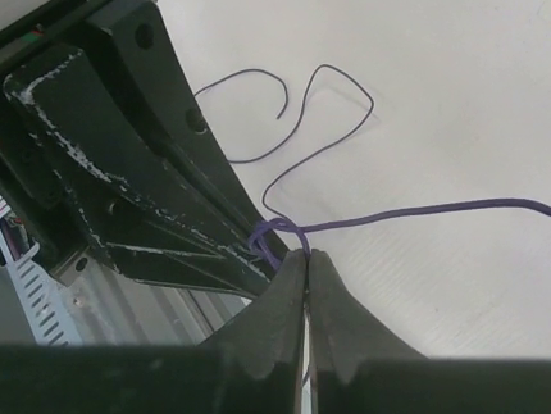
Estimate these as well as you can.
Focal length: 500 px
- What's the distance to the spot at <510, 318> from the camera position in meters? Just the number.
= 0.304
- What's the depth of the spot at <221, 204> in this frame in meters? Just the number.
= 0.177
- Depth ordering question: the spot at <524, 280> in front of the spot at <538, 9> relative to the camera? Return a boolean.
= True
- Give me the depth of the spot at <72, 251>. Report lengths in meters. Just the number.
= 0.198
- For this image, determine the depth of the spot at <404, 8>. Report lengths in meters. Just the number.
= 0.426
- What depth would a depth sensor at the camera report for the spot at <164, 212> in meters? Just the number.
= 0.169
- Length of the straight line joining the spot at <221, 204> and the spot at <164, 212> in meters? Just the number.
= 0.020
